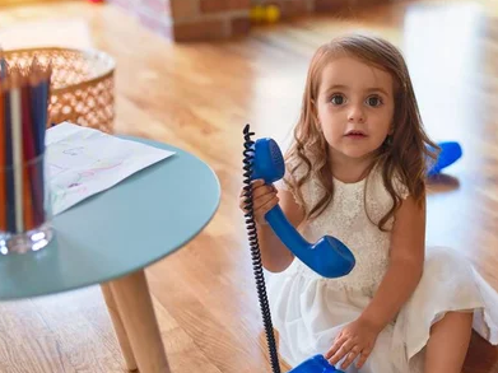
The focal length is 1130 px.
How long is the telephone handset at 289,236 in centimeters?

23 cm

